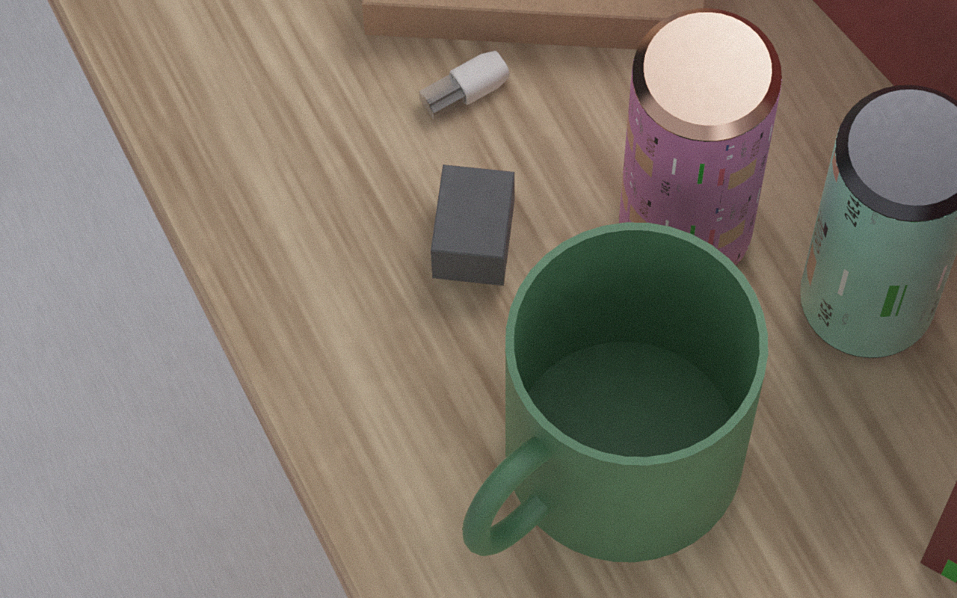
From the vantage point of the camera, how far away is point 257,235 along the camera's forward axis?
1.092 meters

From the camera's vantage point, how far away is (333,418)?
1.061 m

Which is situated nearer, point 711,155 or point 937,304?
point 711,155

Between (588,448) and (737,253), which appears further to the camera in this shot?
(737,253)

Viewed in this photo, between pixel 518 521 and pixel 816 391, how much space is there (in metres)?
0.135

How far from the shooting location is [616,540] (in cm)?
101.3

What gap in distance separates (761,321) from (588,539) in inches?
4.61

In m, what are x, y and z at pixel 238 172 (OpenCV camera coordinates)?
(-0.096, -0.051, 1.103)

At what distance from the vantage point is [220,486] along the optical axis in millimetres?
2043

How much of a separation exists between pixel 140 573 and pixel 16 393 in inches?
6.85

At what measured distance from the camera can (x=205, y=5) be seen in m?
1.134

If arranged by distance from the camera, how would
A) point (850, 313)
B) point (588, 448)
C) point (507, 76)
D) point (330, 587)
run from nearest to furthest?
point (588, 448) < point (850, 313) < point (507, 76) < point (330, 587)

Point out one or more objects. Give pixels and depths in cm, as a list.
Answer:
- block (472, 225): 106.3 cm
- mug (625, 386): 106.1 cm

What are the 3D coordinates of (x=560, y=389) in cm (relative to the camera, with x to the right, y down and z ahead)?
(3.2, 3.5, 106.0)

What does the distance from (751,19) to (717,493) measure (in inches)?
8.91

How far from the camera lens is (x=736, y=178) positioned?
996mm

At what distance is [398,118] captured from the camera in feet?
3.648

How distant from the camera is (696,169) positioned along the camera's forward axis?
0.983 metres
